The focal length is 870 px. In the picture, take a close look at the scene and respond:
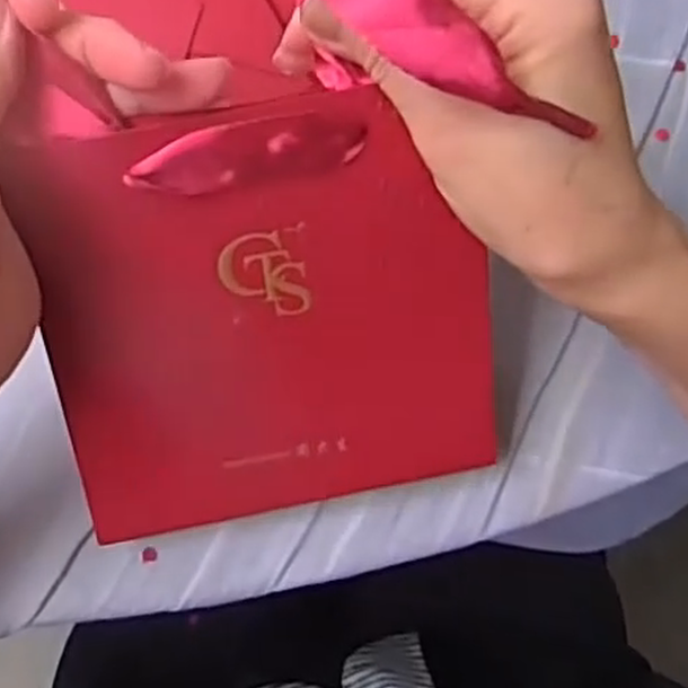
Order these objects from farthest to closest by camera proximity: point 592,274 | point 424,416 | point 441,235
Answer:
point 424,416, point 441,235, point 592,274

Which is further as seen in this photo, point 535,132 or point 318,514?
point 318,514

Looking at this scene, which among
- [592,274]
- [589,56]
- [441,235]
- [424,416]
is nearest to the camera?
[589,56]

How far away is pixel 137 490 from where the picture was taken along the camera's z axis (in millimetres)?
287

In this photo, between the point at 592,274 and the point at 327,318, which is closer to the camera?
the point at 592,274

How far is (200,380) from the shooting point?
0.28 metres

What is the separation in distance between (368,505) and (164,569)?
0.08 meters

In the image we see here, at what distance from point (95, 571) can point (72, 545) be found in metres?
0.01

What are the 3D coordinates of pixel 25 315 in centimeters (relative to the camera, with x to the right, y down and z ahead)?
(-9.0, -0.8, 23.8)

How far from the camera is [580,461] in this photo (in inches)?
12.94

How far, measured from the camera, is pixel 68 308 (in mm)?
253

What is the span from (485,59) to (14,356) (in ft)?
0.49

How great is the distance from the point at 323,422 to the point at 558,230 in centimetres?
10.4

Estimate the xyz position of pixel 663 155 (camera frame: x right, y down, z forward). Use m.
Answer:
(0.124, -0.075, 0.353)

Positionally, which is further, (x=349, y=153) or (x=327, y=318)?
(x=327, y=318)

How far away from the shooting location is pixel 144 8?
0.32 m

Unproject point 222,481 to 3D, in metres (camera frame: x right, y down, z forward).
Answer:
(-0.042, 0.046, 0.295)

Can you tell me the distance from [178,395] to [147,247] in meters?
0.05

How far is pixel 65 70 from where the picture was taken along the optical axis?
22.6 centimetres

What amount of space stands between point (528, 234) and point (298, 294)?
0.07 meters

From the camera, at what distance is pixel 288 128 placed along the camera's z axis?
0.770 ft

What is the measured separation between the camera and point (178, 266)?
0.25m

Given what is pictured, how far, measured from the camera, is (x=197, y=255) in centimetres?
25.3
